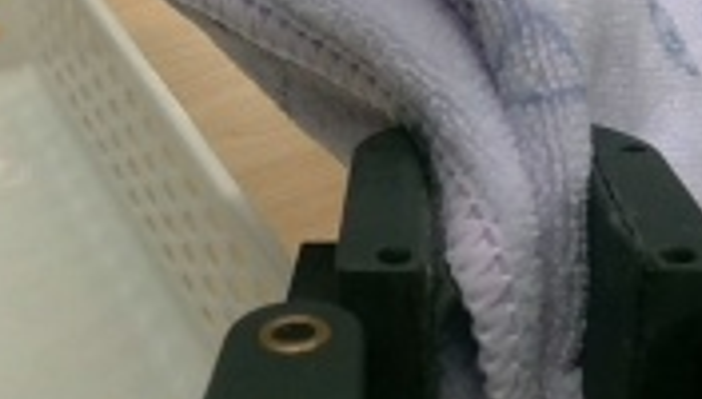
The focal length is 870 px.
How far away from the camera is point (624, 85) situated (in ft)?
0.389

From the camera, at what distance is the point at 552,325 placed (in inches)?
3.69

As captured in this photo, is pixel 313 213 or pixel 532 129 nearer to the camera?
pixel 532 129

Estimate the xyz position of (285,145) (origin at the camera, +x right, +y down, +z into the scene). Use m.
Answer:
(-0.028, -0.024, 0.382)

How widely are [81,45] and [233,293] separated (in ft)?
0.396

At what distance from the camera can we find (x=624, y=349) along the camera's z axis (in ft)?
0.263

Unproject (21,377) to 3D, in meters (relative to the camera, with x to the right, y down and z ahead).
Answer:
(-0.106, 0.057, 0.292)

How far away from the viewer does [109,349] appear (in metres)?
0.302

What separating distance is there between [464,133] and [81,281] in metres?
0.257

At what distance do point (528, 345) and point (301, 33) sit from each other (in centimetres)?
4.2

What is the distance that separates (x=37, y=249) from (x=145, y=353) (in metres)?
0.062

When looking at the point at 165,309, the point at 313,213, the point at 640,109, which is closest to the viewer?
the point at 640,109

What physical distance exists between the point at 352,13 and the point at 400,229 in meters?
0.025

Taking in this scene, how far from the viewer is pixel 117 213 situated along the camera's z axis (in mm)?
343

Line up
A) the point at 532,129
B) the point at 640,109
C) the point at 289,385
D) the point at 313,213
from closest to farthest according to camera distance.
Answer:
1. the point at 289,385
2. the point at 532,129
3. the point at 640,109
4. the point at 313,213

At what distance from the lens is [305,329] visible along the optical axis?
7.3 cm

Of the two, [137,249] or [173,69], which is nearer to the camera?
[137,249]

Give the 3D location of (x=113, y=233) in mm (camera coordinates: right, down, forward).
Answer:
(-89, 12, 336)

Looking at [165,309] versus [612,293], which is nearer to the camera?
[612,293]

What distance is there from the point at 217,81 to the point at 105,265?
11.6 cm

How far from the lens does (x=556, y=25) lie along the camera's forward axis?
0.299ft

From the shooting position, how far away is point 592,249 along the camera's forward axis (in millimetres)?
90

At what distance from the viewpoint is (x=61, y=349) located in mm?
301
